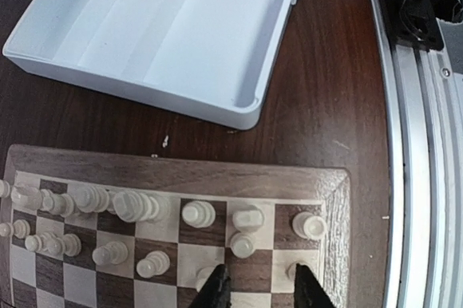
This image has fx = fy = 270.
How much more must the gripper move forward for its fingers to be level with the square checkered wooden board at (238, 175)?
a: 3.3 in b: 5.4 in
a
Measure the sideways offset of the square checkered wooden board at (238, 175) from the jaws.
0.6 in left.
